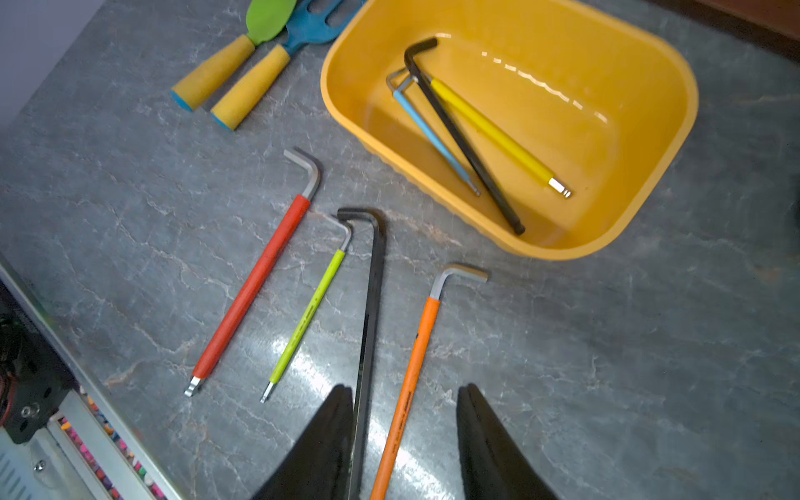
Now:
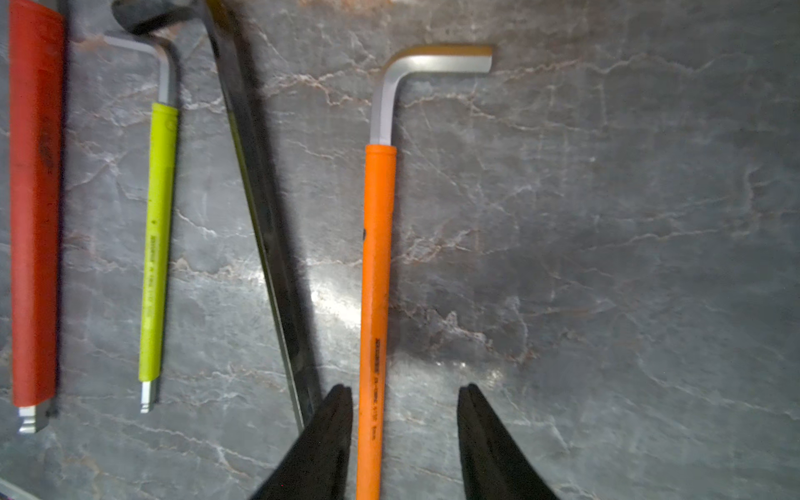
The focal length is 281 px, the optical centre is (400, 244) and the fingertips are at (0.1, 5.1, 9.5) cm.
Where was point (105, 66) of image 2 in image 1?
[318, 225]
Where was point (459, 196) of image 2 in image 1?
[464, 331]
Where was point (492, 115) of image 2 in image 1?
[484, 299]
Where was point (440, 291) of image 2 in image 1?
[446, 376]
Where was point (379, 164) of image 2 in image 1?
[431, 306]
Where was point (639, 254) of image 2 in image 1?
[544, 385]
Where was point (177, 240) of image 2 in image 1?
[319, 310]
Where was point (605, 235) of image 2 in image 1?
[529, 370]
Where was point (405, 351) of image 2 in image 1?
[420, 406]
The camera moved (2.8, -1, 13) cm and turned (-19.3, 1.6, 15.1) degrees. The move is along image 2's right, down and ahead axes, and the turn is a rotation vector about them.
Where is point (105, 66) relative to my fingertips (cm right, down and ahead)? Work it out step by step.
Match in image 1: (318, 225)
Lens distortion: small
Without the rotation = (318, 225) rotated by (19.3, -1.6, -15.1) degrees = (288, 150)
Shift in x = 288 - 105 = 183 px
Pixels from centre = 288 - 400 = -112 px
Depth = (focal length * move right - pixels from centre * move ahead) / shift = (281 * 2.8 - (-112) * 13) / 183 = (786.8 - (-1456)) / 183 = 2242.8 / 183 = 12.3 cm
Right of the camera ≈ -13.0 cm
Down from the camera ≈ -7.3 cm
From the fingertips = (right, down, depth) - fingertips = (-13.0, -7.3, 12.3) - (0.1, 5.1, 9.5) = (-13.1, -12.4, 2.8) cm
Between the fingers? no
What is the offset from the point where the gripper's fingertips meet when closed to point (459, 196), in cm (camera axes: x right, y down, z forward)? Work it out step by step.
Match in image 1: (464, 331)
Lens distortion: small, but non-square pixels can throw off triangulation
Estimated depth ≈ 10.9 cm
Right of the camera ≈ 2.3 cm
Down from the camera ≈ -1.7 cm
From the fingertips = (right, down, depth) - fingertips = (2.3, -1.7, 10.9) - (0.1, 5.1, 9.5) = (2.2, -6.8, 1.4) cm
Between the fingers? no
